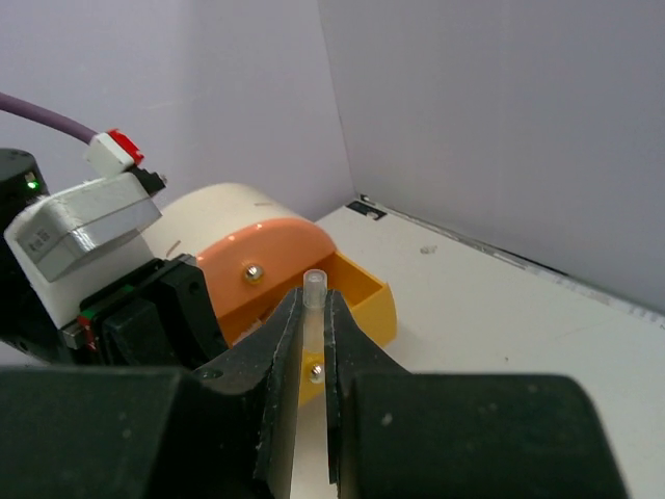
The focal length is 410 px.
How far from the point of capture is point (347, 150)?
3.057ft

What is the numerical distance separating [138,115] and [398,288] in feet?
1.682

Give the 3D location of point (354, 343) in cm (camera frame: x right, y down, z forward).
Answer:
(0.5, 2.0, 9.4)

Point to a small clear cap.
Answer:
(315, 283)

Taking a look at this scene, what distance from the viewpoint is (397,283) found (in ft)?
2.266

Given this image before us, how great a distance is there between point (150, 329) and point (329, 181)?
78.0 cm

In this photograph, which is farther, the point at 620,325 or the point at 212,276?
the point at 620,325

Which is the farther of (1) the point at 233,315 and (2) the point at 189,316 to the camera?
(1) the point at 233,315

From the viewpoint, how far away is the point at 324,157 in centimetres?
90.8

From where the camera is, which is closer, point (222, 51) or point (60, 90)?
point (60, 90)

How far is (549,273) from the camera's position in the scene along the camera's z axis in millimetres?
652

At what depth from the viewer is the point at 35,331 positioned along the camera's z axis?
222 millimetres

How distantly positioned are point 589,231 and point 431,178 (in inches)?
11.32

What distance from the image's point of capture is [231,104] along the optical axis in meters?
0.742

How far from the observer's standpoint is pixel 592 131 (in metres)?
0.511

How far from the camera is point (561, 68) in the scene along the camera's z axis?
0.502 meters

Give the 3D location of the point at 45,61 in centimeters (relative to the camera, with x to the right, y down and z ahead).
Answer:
(-40.4, -27.2, 56.5)

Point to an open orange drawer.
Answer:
(369,296)

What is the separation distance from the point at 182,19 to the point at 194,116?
5.93 inches
